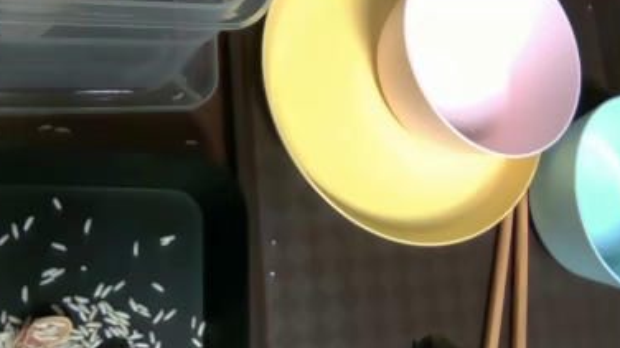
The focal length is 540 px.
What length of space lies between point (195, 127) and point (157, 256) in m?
0.07

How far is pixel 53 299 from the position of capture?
0.23 meters

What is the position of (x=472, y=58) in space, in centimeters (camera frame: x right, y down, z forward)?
(10.2, -7.3, 34.6)

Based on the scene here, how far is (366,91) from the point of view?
0.31 m

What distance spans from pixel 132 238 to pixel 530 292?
0.797ft

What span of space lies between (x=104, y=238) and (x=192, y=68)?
0.306 ft

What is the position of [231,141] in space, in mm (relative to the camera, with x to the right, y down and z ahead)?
(-41, -17, 274)

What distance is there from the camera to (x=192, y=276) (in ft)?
0.83

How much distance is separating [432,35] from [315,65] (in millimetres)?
86

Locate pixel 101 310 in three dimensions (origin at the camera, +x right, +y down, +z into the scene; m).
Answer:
(-0.094, 0.062, 0.234)

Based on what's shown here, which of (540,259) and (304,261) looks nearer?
(304,261)

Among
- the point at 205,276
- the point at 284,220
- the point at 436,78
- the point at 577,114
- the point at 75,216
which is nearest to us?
the point at 75,216

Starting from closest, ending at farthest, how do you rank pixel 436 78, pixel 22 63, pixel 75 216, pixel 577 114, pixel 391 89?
pixel 22 63, pixel 75 216, pixel 391 89, pixel 436 78, pixel 577 114

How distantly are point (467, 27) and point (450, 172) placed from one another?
0.303ft

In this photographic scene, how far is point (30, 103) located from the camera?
0.23m

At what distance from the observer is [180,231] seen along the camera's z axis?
255mm

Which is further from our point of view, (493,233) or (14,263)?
(493,233)

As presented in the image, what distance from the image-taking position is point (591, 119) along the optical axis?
0.32 m

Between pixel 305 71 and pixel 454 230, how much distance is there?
4.82 inches

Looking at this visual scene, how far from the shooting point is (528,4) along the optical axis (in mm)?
323

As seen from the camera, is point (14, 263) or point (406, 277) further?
point (406, 277)

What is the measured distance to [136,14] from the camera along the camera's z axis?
16.4cm

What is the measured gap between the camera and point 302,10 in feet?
0.94
